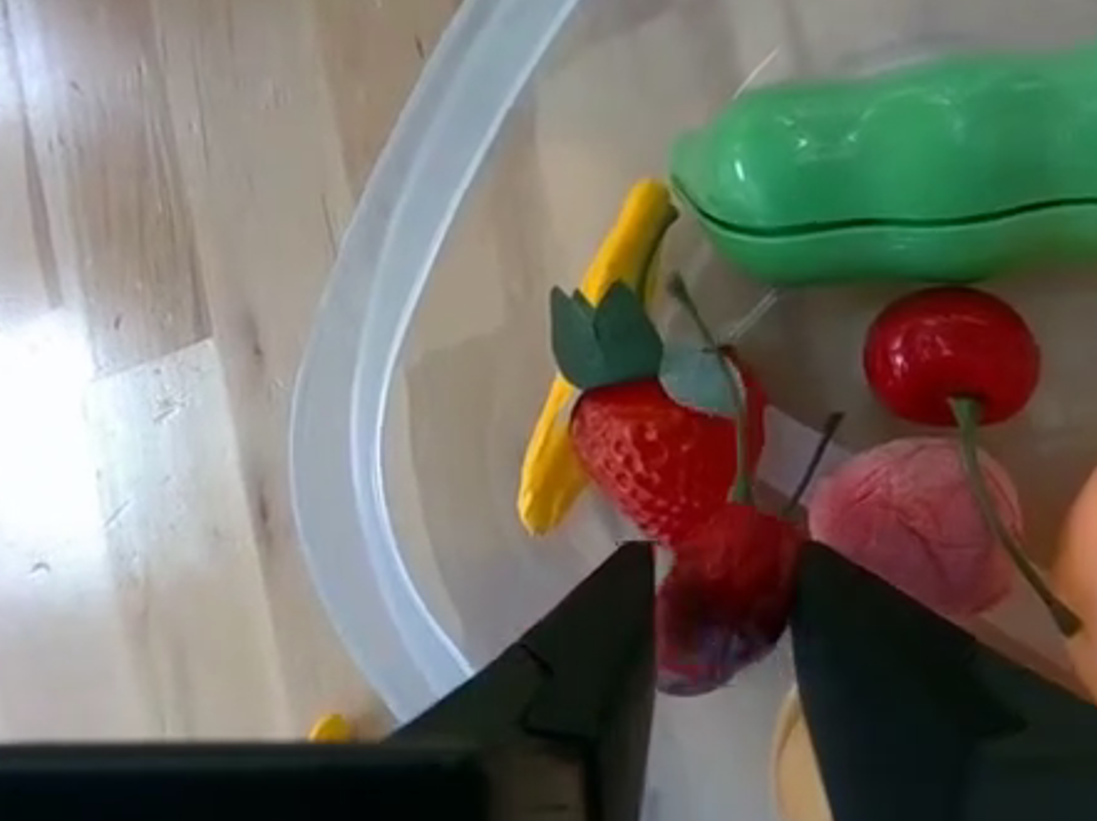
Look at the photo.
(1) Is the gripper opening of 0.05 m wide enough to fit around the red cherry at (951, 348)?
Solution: yep
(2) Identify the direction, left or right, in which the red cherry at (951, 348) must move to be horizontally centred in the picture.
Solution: left
